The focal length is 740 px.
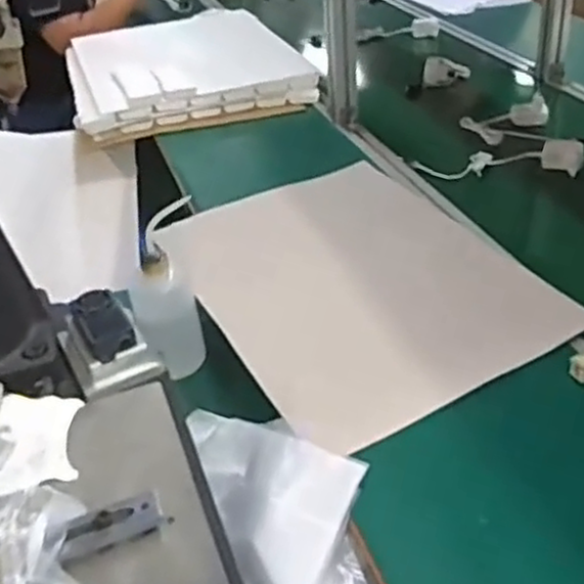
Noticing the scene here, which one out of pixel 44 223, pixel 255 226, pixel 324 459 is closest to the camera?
pixel 324 459

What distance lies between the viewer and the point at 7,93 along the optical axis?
71.2 cm

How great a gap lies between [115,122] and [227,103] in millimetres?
205

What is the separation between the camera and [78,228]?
138.7 centimetres

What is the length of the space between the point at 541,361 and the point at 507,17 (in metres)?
1.257

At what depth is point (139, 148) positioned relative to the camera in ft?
4.626

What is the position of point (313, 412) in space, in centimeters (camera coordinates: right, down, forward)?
(2.6, 13.9, 89.3)

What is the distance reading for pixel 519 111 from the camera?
1.266 metres

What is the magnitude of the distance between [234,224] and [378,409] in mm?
330

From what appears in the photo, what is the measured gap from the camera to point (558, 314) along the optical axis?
831 mm

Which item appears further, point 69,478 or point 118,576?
point 69,478

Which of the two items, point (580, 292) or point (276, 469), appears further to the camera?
point (580, 292)

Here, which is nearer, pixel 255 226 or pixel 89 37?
pixel 255 226

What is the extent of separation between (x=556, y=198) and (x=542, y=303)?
0.669m

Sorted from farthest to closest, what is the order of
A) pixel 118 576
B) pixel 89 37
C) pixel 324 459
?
pixel 89 37
pixel 324 459
pixel 118 576

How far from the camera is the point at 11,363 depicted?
0.798 meters

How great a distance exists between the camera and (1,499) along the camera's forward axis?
67.3 cm

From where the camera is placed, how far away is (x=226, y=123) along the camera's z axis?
1.366 meters

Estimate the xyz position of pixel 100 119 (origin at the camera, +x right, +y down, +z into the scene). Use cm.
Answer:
(-33.8, -30.6, 130.1)

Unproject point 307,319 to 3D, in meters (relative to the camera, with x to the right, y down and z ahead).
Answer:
(0.020, 0.034, 0.957)

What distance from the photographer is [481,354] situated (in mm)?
859

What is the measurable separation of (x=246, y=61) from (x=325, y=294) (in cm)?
88.4

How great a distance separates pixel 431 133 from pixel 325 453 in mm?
899
